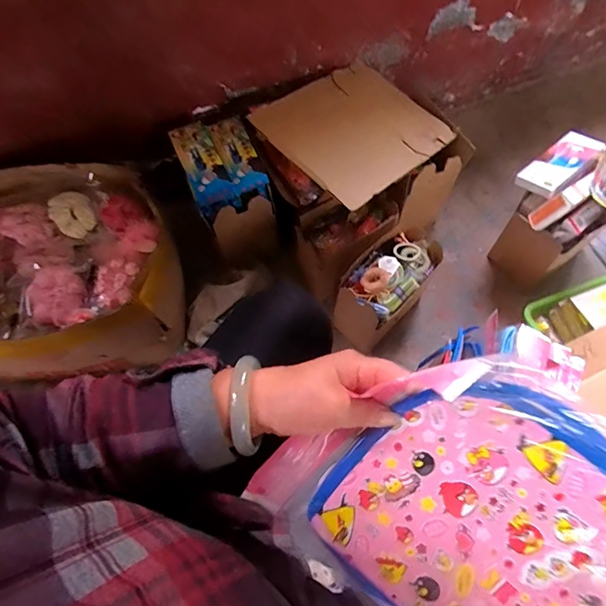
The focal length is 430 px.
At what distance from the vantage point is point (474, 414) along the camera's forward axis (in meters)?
0.296

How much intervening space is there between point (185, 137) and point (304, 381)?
2.237 ft

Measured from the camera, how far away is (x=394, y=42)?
982mm

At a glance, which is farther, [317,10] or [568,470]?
[317,10]

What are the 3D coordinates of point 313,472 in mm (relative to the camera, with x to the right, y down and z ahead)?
(9, 139, 344)

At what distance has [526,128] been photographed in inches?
49.77

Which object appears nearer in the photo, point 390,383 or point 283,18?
point 390,383

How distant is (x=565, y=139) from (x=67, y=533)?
1047 millimetres

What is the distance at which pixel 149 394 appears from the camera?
12.52 inches

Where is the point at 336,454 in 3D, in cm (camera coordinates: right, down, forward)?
(2.7, 12.1, 33.6)

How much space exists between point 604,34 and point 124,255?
153.2 centimetres

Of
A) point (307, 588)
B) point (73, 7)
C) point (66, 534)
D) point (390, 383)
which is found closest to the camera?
point (66, 534)

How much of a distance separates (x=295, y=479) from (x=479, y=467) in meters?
0.143

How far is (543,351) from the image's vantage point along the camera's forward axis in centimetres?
55.9

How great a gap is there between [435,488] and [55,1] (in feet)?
2.707

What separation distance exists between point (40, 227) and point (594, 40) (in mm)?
1602

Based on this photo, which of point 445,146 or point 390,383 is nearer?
point 390,383

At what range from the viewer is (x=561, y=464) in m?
0.279

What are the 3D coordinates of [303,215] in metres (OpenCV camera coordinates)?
(0.003, -0.173, 0.856)

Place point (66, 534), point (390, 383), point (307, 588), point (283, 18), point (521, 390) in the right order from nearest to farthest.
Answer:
point (66, 534) → point (521, 390) → point (390, 383) → point (307, 588) → point (283, 18)

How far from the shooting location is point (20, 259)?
755mm

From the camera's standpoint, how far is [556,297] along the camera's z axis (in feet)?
2.887

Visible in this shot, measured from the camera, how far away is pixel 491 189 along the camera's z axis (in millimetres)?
1166
